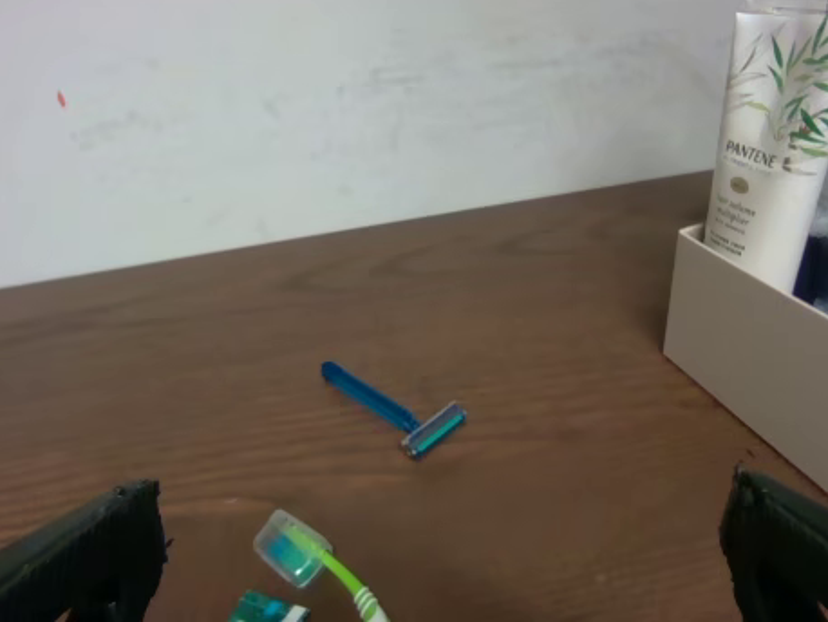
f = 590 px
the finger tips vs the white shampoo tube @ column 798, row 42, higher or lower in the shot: lower
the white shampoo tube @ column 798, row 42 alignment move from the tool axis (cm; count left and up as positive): (-16.6, 6.0)
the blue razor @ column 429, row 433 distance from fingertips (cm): 24.6
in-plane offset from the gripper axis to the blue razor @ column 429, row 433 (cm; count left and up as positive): (0.1, -14.6)
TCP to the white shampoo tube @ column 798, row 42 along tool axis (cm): 21.6
